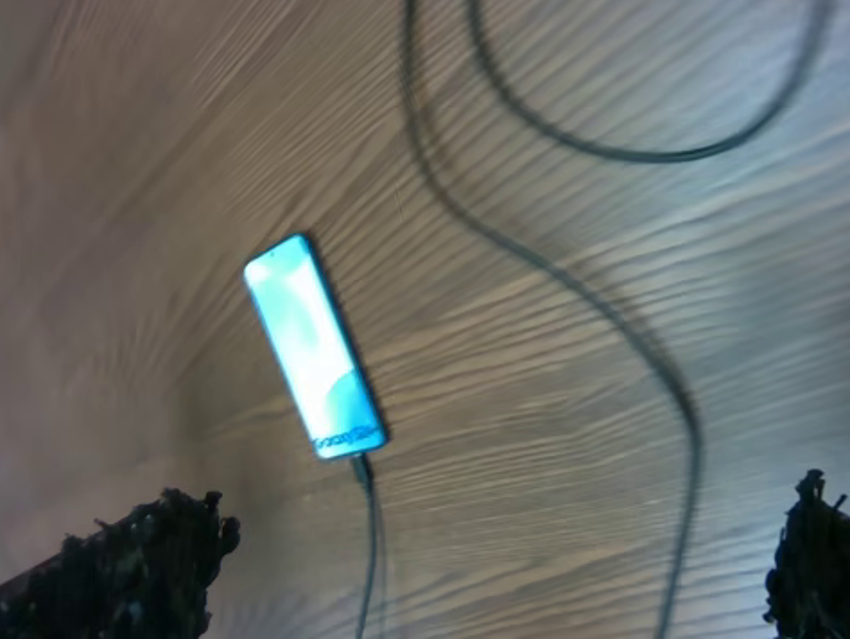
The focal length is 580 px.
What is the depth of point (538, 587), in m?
0.372
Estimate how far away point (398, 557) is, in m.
0.430
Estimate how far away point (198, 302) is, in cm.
48.1
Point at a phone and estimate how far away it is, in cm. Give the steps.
Position in the image: (312, 343)
Edges: (273, 247), (356, 453)
Apparent size = √((356 − 273)² + (453 − 247)²) = 222 px
True size ≈ 15.7 cm
Depth = focal length × true size ÷ apparent size = 580 × 15.7 ÷ 222 = 41.0 cm
